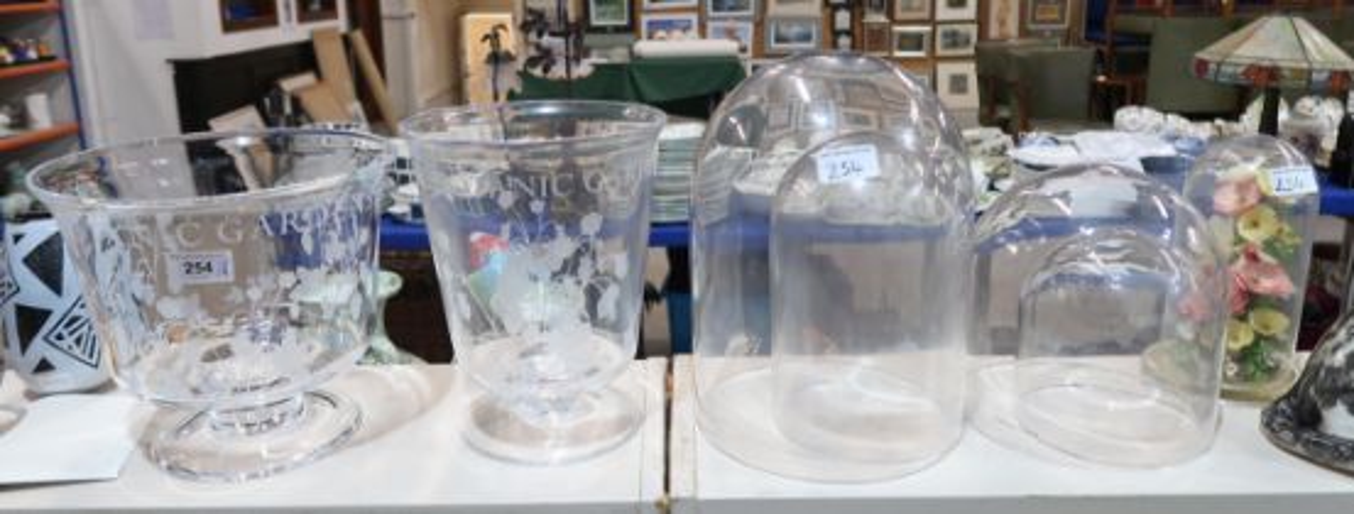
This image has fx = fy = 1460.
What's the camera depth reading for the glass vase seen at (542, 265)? 101.0 cm
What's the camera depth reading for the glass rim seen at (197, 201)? 93.8 cm
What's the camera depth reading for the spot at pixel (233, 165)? 115.6 cm
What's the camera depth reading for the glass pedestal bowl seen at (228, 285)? 98.8 cm
